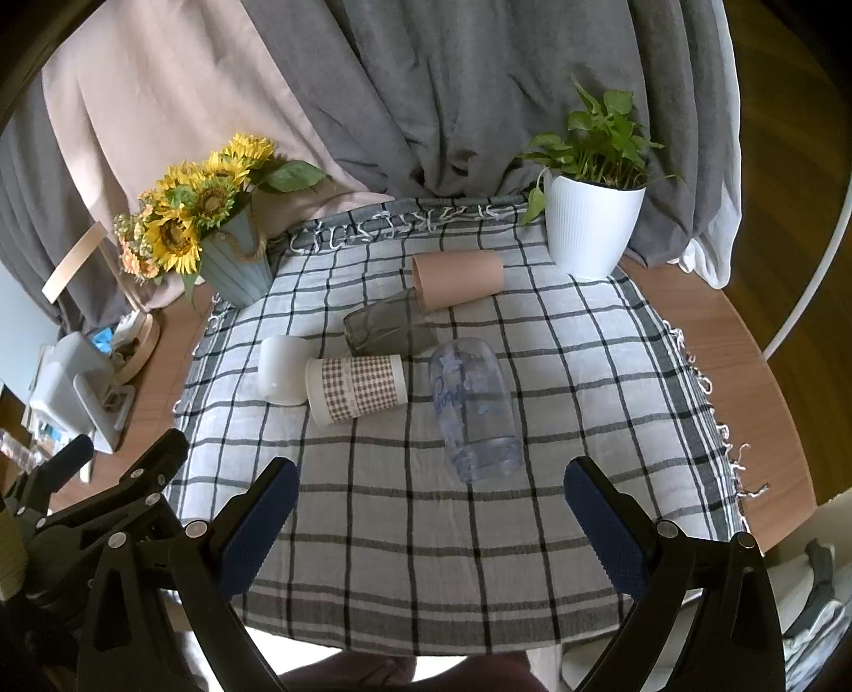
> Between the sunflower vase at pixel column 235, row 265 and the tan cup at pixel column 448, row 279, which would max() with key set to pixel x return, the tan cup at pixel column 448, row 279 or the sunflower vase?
the tan cup
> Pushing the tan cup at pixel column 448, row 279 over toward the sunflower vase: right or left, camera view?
left
